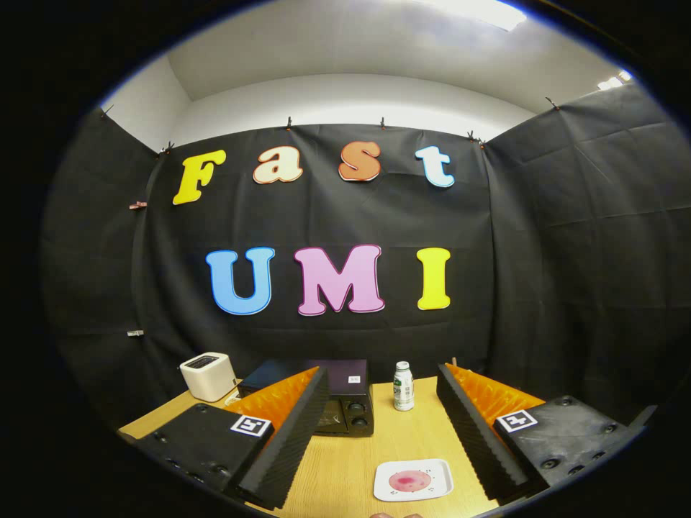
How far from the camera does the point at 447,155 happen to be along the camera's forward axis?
110.9 cm

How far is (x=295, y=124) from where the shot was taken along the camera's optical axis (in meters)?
1.205

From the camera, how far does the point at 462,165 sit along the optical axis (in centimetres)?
110.6

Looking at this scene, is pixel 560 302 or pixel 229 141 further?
pixel 229 141

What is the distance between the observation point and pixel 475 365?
93.0 cm

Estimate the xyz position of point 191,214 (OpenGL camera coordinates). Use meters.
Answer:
(-0.791, 0.262, -0.983)

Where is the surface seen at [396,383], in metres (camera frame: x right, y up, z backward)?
(0.134, -0.412, -0.578)

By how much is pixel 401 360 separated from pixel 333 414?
0.565 m

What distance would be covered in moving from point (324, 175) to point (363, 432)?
1.123 meters

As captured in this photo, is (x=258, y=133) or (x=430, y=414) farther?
(x=258, y=133)

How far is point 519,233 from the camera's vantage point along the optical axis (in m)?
0.913

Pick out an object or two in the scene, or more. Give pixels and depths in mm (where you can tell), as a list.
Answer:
- small white toaster-like box (208, 376): 602 mm
- white square plate (414, 480)
- black toaster oven (345, 403): 435 mm
- green label (404, 386): 566 mm
- wooden table (421, 432): 436 mm

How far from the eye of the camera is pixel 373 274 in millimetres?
979

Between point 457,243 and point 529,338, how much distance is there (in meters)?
0.637

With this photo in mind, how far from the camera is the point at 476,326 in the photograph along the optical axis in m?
0.963

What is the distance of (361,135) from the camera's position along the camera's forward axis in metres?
1.097

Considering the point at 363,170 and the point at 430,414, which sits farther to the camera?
the point at 363,170

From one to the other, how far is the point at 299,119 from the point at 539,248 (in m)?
1.572
